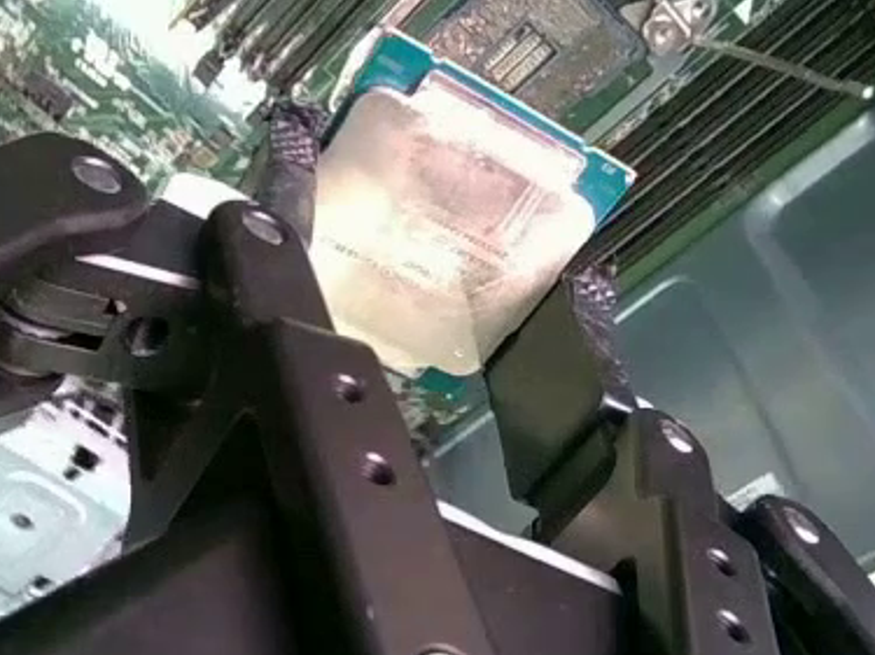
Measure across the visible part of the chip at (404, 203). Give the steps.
Actual span: about 4.2 cm
Edge pixels: (320, 153), (544, 287)
Apparent span = sqrt((544 - 320)^2 + (287 - 153)^2) = 261 px
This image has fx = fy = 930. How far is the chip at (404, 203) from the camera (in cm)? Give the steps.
Distance = focal length * actual span / apparent span = 930 * 4.2 / 261 = 15.0 cm
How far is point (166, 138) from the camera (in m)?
0.298
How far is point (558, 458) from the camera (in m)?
0.131
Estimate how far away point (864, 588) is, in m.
0.107
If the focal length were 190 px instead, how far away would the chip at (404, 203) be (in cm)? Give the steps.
Distance = focal length * actual span / apparent span = 190 * 4.2 / 261 = 3.1 cm
